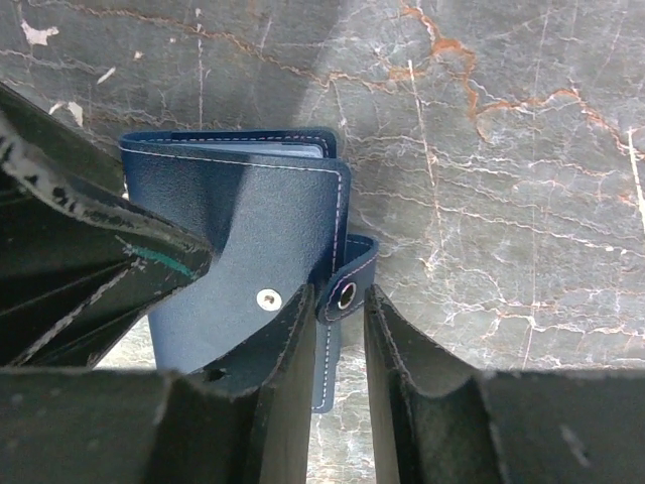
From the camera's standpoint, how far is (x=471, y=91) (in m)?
0.152

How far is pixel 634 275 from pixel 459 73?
12.1 cm

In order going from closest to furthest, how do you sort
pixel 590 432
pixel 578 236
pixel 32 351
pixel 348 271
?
1. pixel 590 432
2. pixel 32 351
3. pixel 348 271
4. pixel 578 236

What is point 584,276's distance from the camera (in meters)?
0.184

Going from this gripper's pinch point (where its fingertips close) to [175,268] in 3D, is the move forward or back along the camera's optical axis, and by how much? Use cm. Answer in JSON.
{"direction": "back", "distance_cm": 2.1}

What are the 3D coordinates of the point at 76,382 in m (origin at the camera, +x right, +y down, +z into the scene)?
(-0.020, 0.011, 0.035)

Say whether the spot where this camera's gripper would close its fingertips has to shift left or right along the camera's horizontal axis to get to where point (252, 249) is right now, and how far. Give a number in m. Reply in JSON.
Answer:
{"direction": "left", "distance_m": 0.029}

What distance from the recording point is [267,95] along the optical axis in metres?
0.152

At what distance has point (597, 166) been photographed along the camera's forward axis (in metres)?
0.164

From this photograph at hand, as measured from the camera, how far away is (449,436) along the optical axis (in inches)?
1.66

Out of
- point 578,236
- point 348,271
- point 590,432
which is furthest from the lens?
point 578,236

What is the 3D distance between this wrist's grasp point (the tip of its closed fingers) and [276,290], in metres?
0.022

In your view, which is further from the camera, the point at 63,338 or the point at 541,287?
the point at 541,287

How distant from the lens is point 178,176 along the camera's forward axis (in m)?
0.143

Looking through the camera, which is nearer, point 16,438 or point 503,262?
point 16,438

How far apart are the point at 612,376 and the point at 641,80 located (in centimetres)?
16.5

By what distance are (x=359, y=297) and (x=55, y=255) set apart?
0.314ft

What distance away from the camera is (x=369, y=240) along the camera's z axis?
170 mm

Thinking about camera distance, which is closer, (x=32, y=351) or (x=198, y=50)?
(x=32, y=351)

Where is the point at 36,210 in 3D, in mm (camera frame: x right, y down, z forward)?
(-51, -6, 80)

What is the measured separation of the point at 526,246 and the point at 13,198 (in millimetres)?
171

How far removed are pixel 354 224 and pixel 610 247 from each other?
110mm

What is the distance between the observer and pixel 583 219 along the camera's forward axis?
173mm

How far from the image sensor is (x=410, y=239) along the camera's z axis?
0.175 meters

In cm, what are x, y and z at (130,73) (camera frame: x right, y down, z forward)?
(-6.4, -5.7, 14.9)

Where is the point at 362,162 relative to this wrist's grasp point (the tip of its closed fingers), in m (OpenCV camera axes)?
(0.009, -0.047, 0.013)

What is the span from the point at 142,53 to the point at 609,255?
198mm
